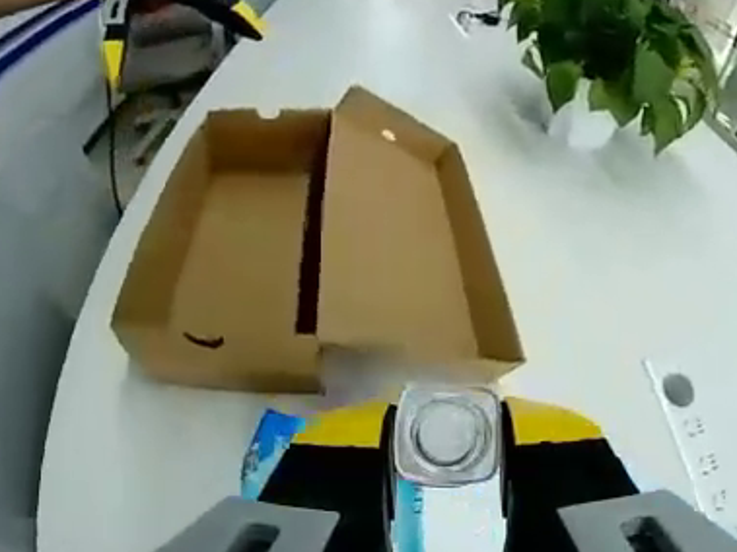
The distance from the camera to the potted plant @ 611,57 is 0.418 m.
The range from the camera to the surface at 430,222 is 0.414 m.
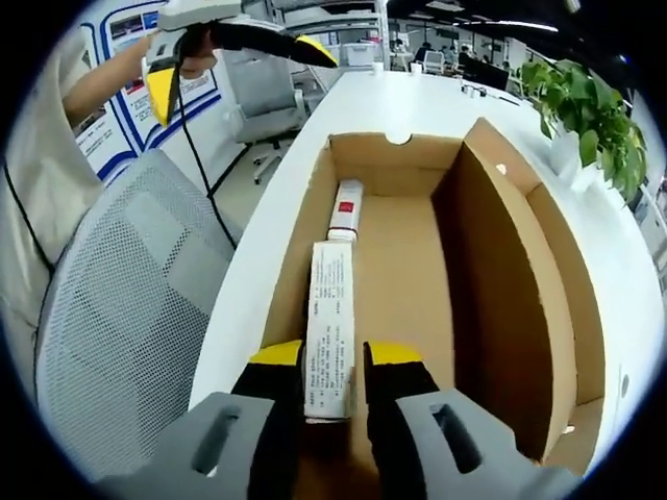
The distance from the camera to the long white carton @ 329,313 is 0.123 m.
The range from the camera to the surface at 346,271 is 0.140 m.
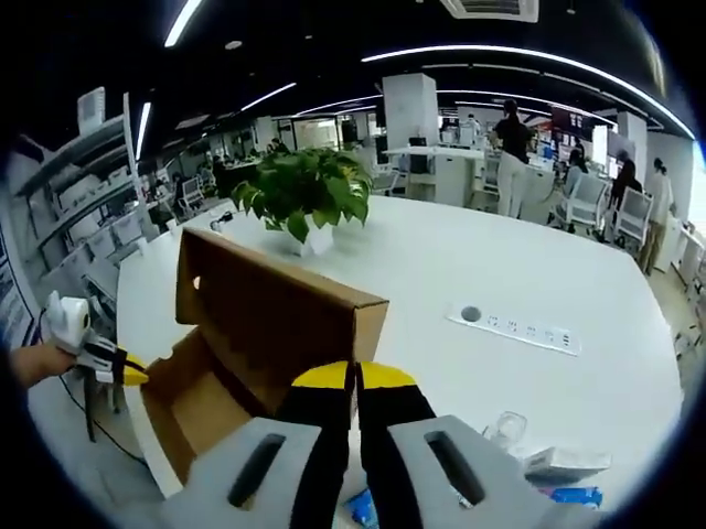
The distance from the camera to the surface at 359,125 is 5.326 m.
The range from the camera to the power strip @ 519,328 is 0.332 m.
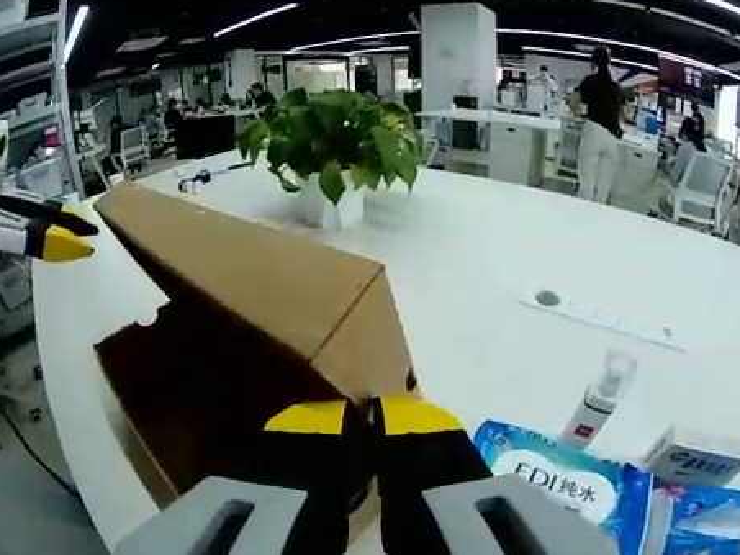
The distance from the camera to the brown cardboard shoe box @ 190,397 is 0.321 m.
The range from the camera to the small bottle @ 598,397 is 0.211 m.
